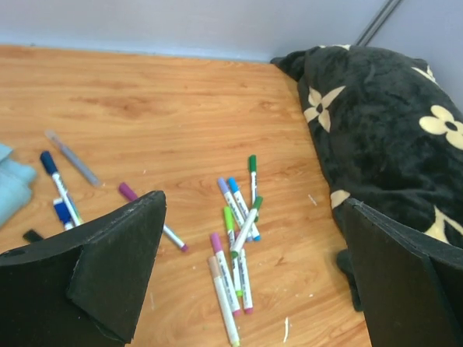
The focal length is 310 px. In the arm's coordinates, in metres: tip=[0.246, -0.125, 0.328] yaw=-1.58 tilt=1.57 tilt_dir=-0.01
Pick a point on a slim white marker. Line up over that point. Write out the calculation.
Slim white marker: at (215, 238)
Going straight down, the gripper lands at: (157, 327)
Error right in the picture ≈ 0.059 m
Error up in the picture ≈ 0.130 m
Picture right, in the arm's axes = (cos(yaw), sin(yaw)) = (cos(-1.58), sin(-1.58)) = (-0.009, -1.000)
Picture up, in the arm's axes = (-sin(yaw), cos(yaw)) = (1.000, -0.009)
Move = error right · picture right + error up · picture up = 0.059 · (-0.009, -1.000) + 0.130 · (1.000, -0.009) = (0.129, -0.060) m
Target = tip + move = (0.246, -0.125) + (0.129, -0.060) = (0.375, -0.185) m
Length of the move = √(0.129² + (-0.060)²) = 0.142 m
Lined up already (within 0.02 m)? 0.142 ≥ 0.02, so no
